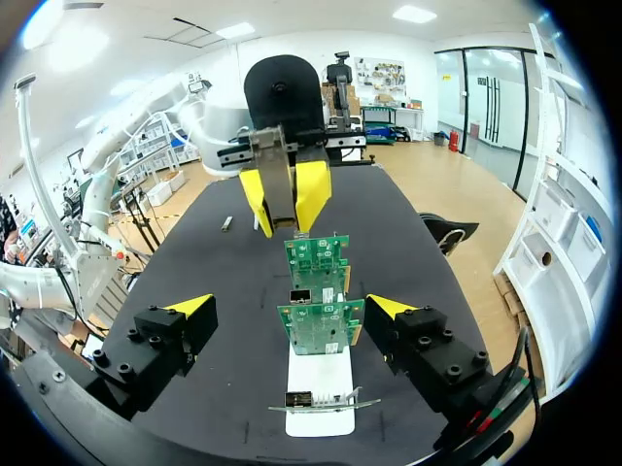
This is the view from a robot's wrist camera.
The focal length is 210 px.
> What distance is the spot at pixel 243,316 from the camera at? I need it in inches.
About 11.6 in.
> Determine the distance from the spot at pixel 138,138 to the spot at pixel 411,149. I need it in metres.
About 4.969 m.
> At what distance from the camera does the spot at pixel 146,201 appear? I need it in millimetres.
About 2448 mm.
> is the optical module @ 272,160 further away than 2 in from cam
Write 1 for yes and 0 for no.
1
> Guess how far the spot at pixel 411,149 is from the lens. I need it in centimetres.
About 301.0 cm.
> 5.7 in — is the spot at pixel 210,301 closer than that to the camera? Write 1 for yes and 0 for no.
1
